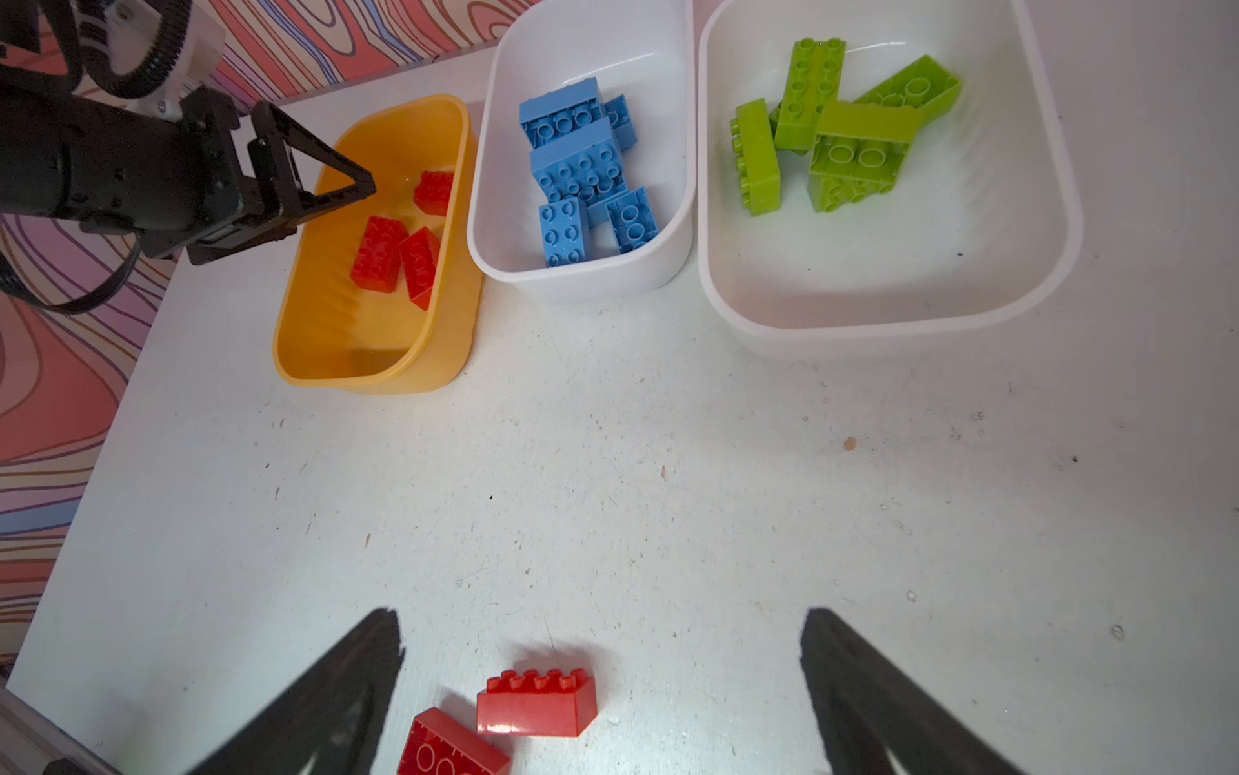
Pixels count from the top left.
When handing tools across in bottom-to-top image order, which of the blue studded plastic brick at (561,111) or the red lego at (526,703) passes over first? the red lego
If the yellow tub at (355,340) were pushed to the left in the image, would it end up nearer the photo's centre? no
